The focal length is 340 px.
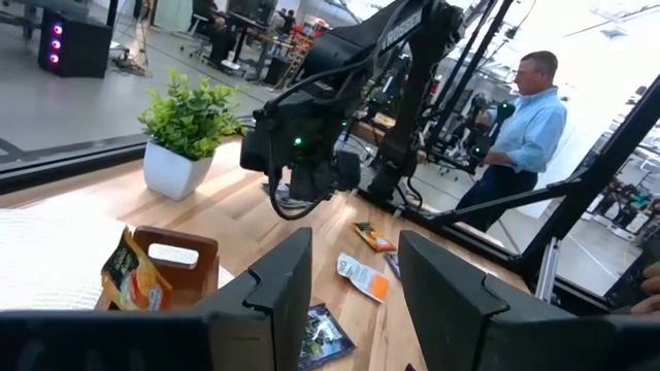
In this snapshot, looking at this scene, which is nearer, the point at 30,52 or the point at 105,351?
the point at 105,351

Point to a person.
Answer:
(526, 117)

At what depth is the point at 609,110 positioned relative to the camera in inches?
145.70

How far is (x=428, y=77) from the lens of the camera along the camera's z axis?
23.63 inches

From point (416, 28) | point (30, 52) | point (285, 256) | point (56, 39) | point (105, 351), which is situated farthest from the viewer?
point (30, 52)

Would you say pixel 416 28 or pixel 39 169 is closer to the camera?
pixel 39 169

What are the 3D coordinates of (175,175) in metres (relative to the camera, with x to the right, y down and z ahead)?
(-0.208, -0.017, 0.441)

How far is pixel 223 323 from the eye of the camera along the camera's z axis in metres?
0.037

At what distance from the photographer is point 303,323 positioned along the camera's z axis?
0.086m

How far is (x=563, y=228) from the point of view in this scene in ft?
2.272

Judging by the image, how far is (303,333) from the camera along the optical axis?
0.285ft

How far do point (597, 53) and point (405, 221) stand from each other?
4.331 metres

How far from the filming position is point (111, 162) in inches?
18.48

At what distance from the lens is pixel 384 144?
0.740m

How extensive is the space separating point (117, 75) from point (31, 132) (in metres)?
2.055

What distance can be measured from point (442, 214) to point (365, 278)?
403 millimetres

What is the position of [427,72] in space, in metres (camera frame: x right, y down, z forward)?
(0.170, -0.206, 0.594)

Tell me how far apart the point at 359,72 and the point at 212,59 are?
5088 mm
